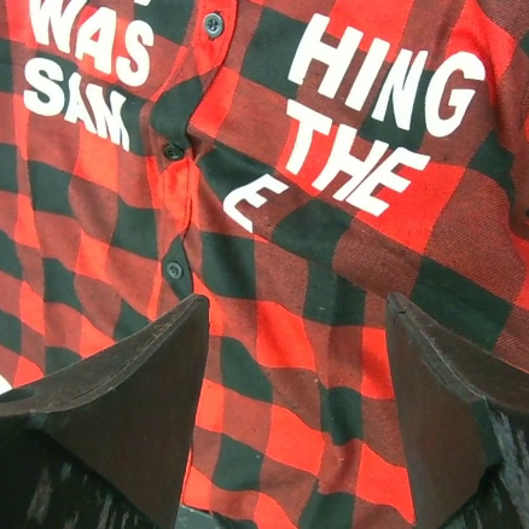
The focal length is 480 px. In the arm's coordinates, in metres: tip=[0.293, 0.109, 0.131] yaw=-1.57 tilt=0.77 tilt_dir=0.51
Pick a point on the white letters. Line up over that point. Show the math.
White letters: pixel (401, 97)
Spot straight below the gripper: (367, 255)
Error right in the picture ~ 0.003 m
Error up in the picture ~ 0.069 m
Picture right, in the arm's axes = (cos(yaw), sin(yaw)) = (cos(-1.57), sin(-1.57)) = (0.001, -1.000)
Picture up, in the arm's axes = (-sin(yaw), cos(yaw)) = (1.000, 0.001)
Move = error right * picture right + error up * picture up = 0.003 * (0.001, -1.000) + 0.069 * (1.000, 0.001) = (0.069, -0.003) m
Goal = tip + move = (0.293, 0.109) + (0.069, -0.003) = (0.362, 0.106) m
Distance to move = sqrt(0.069**2 + (-0.003)**2) = 0.069 m
Lined up before the move (within 0.02 m)? 0.069 >= 0.02, so no
